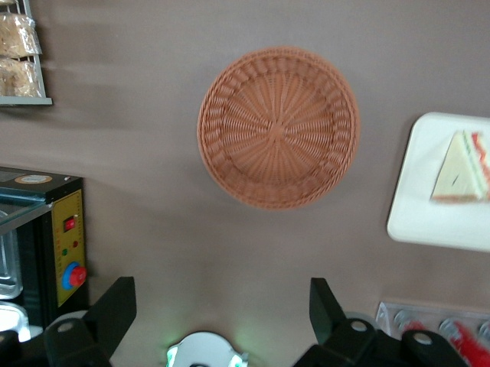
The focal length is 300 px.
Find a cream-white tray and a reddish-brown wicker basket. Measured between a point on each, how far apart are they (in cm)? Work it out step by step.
Cream-white tray: at (423, 221), depth ≈ 62.7 cm
Reddish-brown wicker basket: at (279, 125), depth ≈ 57.2 cm
Gap across the image ≈ 36.5 cm
Depth gap = 62.7 - 57.2 = 5.5 cm
Total distance = √(gap across the image² + depth gap²) = √(36.5² + 5.5²) = 36.9 cm
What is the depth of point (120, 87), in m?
0.587
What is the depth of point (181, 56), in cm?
56.4
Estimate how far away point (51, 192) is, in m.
0.555
